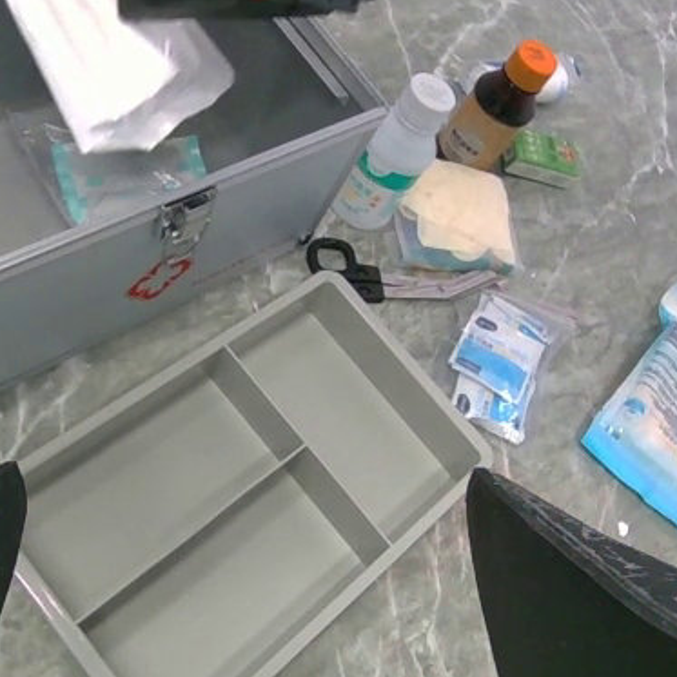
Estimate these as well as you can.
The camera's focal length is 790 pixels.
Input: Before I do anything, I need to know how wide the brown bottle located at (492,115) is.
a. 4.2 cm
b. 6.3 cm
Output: a.
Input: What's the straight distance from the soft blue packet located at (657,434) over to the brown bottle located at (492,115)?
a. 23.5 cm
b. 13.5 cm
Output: a.
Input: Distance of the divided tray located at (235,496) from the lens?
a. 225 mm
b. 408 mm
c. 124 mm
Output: b.
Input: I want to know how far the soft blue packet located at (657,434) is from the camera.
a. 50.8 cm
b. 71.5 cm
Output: a.
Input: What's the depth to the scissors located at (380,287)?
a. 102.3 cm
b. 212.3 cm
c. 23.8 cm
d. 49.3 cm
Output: d.
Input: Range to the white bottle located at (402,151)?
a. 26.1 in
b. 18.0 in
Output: b.
